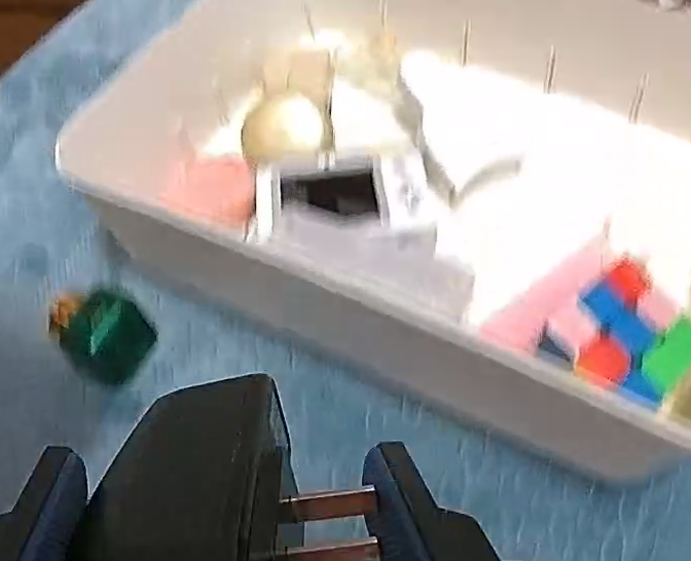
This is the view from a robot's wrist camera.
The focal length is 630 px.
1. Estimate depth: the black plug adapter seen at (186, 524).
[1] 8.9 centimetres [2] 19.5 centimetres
1
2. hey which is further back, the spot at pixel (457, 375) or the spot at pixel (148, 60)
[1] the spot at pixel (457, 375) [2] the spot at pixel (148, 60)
2
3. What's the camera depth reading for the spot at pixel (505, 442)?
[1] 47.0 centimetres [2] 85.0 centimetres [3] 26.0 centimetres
3
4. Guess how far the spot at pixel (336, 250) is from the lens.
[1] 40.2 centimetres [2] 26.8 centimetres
2
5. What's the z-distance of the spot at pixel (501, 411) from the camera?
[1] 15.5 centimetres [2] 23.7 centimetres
2
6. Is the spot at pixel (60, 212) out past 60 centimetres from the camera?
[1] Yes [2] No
2
